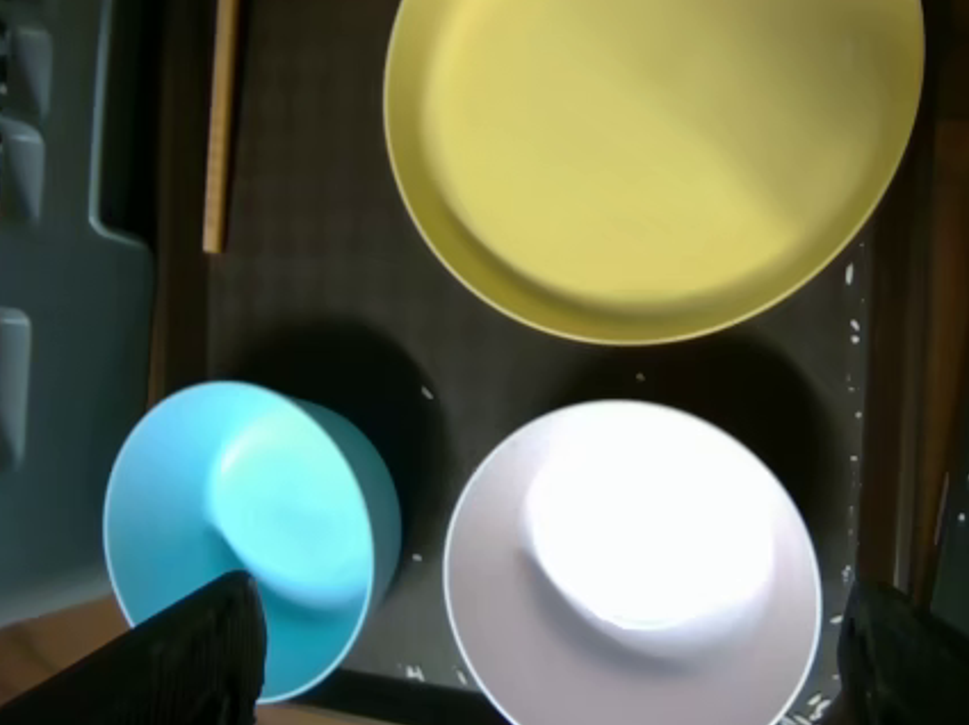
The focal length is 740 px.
**Will a move to the left bring the gripper farther from the white bowl at (632, 587)?
A) No
B) Yes**
B)

**relative to the light blue bowl at (247, 466), is the white bowl at (632, 587) left or right in the picture?
A) left
B) right**
B)

**Compared to the light blue bowl at (247, 466), is the white bowl at (632, 587) down or up on screen?
A) up
B) down**
B)

